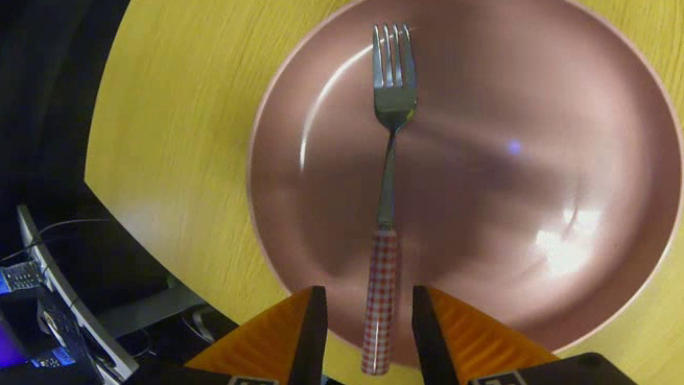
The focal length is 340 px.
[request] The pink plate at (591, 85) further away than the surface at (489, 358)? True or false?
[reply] True
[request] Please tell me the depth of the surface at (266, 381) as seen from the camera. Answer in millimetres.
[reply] About 75 millimetres
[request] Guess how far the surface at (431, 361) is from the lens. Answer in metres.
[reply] About 0.094 metres
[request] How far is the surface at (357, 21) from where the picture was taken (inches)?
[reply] About 5.6 inches
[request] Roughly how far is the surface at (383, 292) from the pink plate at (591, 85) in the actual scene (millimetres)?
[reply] About 144 millimetres
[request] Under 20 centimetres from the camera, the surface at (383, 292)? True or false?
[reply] True
